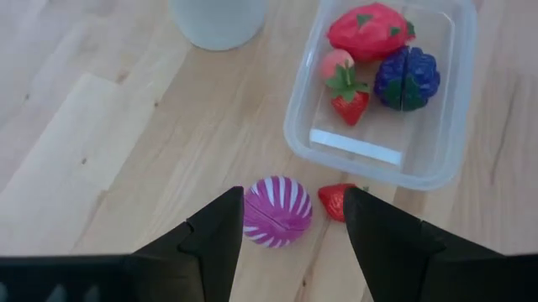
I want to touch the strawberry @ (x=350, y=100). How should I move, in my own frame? 53 mm to the right, 21 mm up and 126 mm forward to reach the strawberry @ (x=350, y=100).
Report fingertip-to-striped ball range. 85 mm away.
